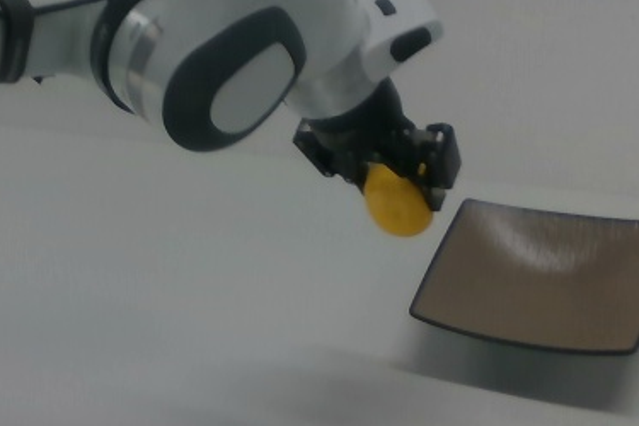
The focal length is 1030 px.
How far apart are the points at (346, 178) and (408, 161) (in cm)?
6.6
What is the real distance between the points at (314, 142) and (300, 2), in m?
0.220
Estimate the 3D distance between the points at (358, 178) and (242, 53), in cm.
28.3
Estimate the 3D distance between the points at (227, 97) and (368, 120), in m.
0.161
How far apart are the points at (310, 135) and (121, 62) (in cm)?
23.8
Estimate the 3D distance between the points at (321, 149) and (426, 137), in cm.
11.0
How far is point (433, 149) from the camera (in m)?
0.812
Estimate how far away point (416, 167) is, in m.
0.858
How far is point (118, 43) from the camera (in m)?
0.716
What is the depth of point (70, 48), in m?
0.748
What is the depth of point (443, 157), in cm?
82.0
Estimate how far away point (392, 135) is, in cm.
82.4
